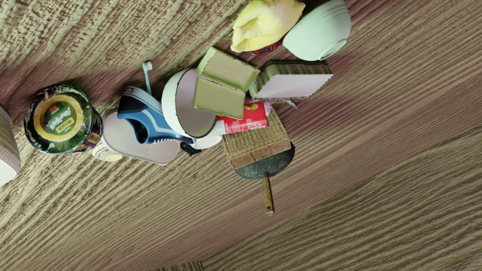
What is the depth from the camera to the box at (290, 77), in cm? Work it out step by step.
Opposite edges: (255, 79), (331, 77)
Real size parallel to the image plane ≈ 19.2 cm
Apparent size = sqrt((331 - 255)^2 + (79 - 77)^2) = 76 px
Focal length ≈ 470 px
Depth = focal length * real size / apparent size = 470 * 19.2 / 76 = 118.7 cm
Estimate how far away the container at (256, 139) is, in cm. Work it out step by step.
Opposite edges: (227, 158), (284, 128)
Real size parallel to the image plane ≈ 19.3 cm
Apparent size = sqrt((284 - 227)^2 + (158 - 128)^2) = 64 px
Depth = focal length * real size / apparent size = 470 * 19.3 / 64 = 141.7 cm
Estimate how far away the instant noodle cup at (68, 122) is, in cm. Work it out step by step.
Opposite edges: (23, 121), (103, 121)
Real size parallel to the image plane ≈ 15.9 cm
Apparent size = 103 - 23 = 80 px
Depth = focal length * real size / apparent size = 470 * 15.9 / 80 = 93.4 cm
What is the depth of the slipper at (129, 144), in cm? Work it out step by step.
Opposite edges: (103, 122), (175, 157)
Real size parallel to the image plane ≈ 19.4 cm
Apparent size = sqrt((175 - 103)^2 + (157 - 122)^2) = 80 px
Depth = focal length * real size / apparent size = 470 * 19.4 / 80 = 114.0 cm
